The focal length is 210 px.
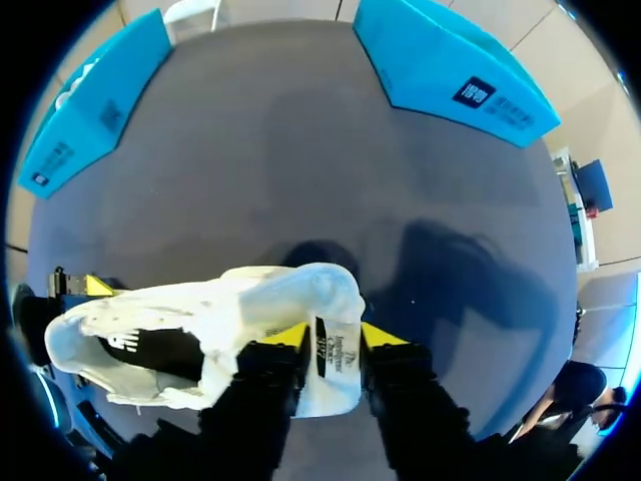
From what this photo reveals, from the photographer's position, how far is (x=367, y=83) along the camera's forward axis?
9.12 inches

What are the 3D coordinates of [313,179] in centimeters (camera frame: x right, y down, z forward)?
(-2.0, -6.4, 19.5)

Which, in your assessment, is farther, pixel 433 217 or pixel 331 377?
pixel 433 217

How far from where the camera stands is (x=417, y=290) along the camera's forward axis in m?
0.199

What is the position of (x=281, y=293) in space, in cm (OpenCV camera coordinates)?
(-3.2, 2.8, 12.2)

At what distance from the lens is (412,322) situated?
193 millimetres

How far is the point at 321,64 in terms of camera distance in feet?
0.739

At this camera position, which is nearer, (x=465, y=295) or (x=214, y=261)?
(x=214, y=261)

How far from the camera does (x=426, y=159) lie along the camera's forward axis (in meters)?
0.226

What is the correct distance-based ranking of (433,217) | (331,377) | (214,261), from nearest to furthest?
(331,377) < (214,261) < (433,217)

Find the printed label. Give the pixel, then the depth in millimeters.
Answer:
(339, 373), 104 millimeters

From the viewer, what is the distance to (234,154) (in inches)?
7.27

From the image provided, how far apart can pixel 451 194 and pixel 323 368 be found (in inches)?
9.13

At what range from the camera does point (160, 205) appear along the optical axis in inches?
6.39

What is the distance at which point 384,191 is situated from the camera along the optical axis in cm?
20.7

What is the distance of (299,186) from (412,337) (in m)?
0.186

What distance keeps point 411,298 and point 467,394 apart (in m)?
0.185

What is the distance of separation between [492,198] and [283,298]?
30.6cm
